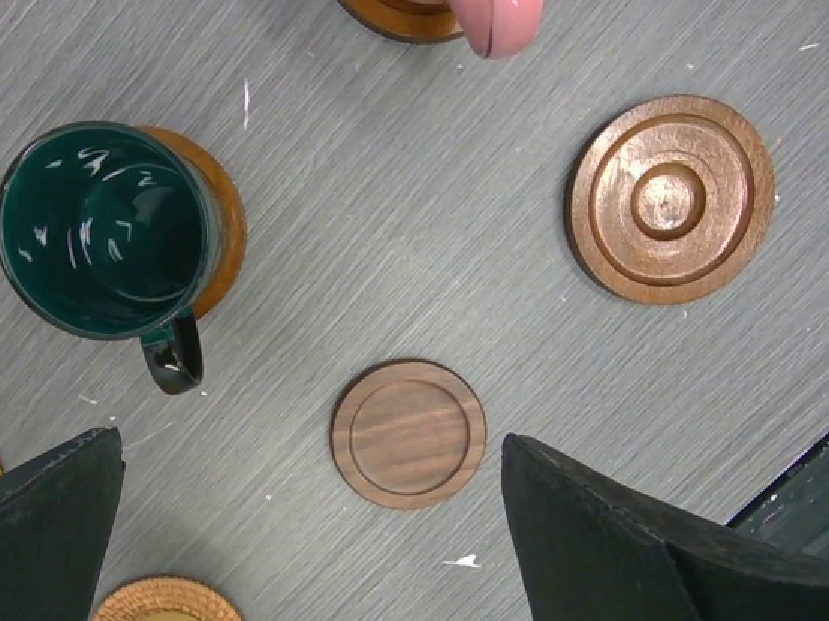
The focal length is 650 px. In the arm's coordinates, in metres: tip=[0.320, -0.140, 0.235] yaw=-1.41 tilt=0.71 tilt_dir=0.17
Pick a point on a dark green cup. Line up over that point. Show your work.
Dark green cup: at (112, 225)
Spot straight below the gripper: (317, 333)
Gap right in the picture ≈ -0.108 m
Gap up in the picture ≈ 0.059 m
Picture right, in the arm's axes = (cos(yaw), sin(yaw)) = (cos(-1.41), sin(-1.41)) = (0.160, -0.987)
Picture up, in the arm's axes = (-sin(yaw), cos(yaw)) = (0.987, 0.160)
Move = gap right × picture right + gap up × picture up = -0.108 × (0.160, -0.987) + 0.059 × (0.987, 0.160) = (0.041, 0.116) m
Target = tip + move = (0.320, -0.140) + (0.041, 0.116) = (0.361, -0.024) m
Length of the move = √(0.041² + 0.116²) = 0.123 m
Lined up before the move (within 0.02 m)? 0.123 ≥ 0.02, so no
